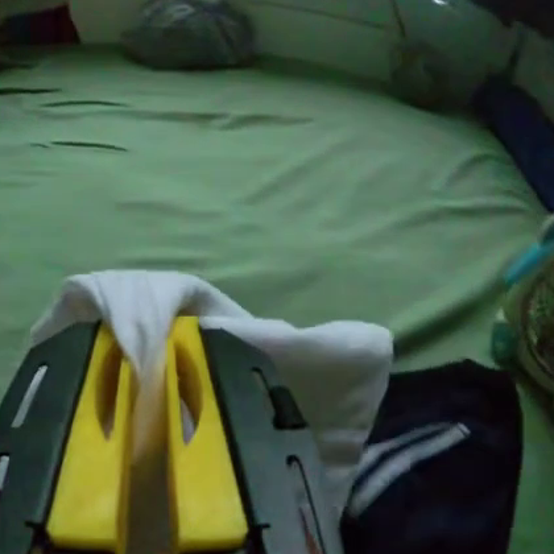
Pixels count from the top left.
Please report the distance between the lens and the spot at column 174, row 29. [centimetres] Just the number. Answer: 110.9
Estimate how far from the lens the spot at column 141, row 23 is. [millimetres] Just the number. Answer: 1124
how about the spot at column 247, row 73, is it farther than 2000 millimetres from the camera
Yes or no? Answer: No.
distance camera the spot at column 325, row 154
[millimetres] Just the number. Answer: 937
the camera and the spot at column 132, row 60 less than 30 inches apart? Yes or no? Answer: No.
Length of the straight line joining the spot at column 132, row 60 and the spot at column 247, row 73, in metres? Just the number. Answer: 0.425
